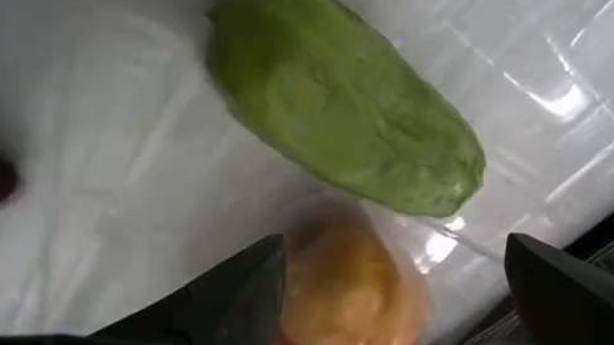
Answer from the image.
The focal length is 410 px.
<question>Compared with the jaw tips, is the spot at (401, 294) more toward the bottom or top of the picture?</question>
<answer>bottom</answer>
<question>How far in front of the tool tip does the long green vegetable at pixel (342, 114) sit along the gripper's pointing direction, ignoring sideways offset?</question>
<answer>about 0.3 inches</answer>
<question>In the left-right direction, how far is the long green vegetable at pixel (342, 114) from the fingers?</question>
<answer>left: 0.6 inches</answer>
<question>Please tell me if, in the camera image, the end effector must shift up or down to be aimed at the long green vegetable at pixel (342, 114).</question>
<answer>up</answer>
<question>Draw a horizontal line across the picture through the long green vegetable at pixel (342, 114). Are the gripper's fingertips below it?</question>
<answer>yes</answer>
